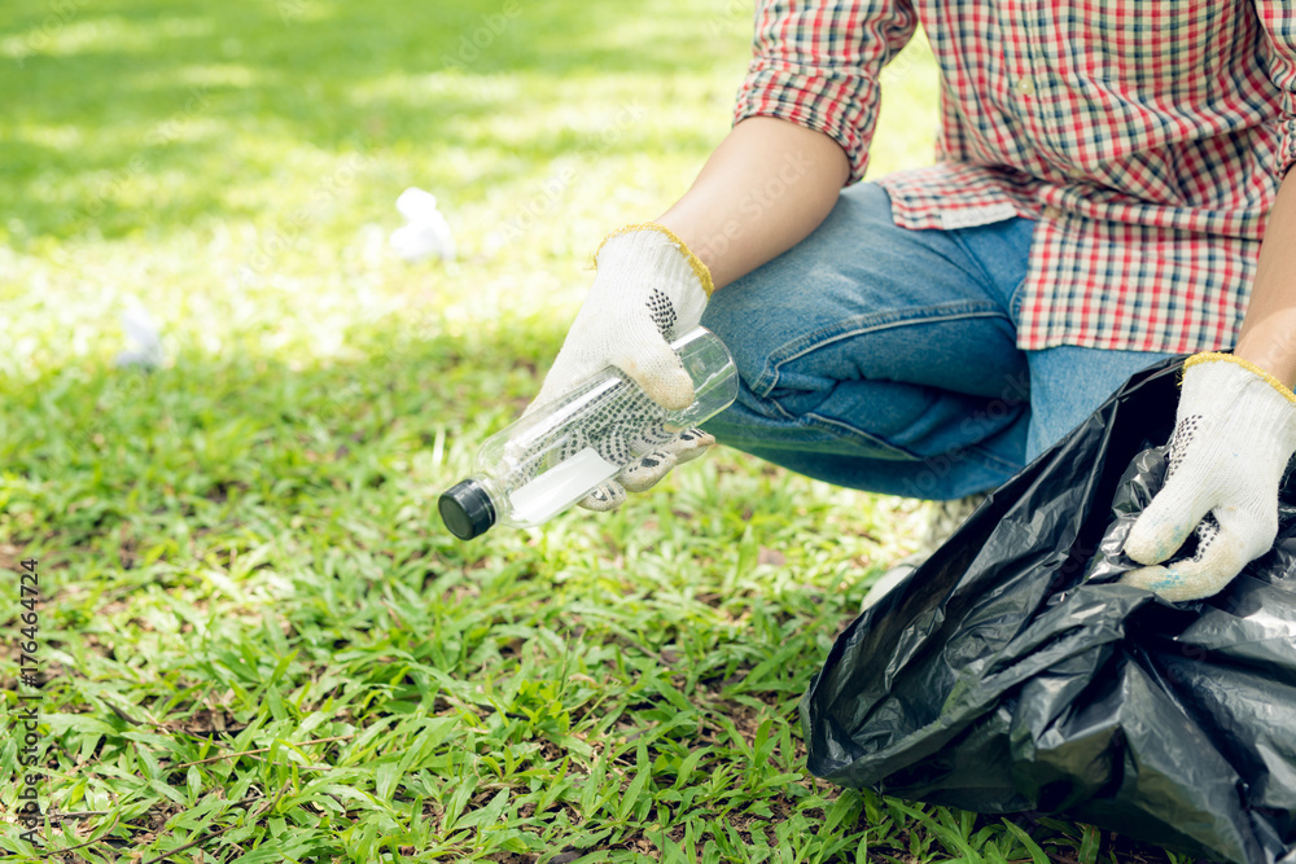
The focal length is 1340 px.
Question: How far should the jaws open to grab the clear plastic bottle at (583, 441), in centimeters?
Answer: 5.5

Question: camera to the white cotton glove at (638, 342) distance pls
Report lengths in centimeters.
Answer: 75.3

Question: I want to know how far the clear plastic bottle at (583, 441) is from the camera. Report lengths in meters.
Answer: 0.796

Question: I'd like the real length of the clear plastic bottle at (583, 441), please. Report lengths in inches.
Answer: 7.7

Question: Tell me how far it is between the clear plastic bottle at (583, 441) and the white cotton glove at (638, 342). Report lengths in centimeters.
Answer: 7.8

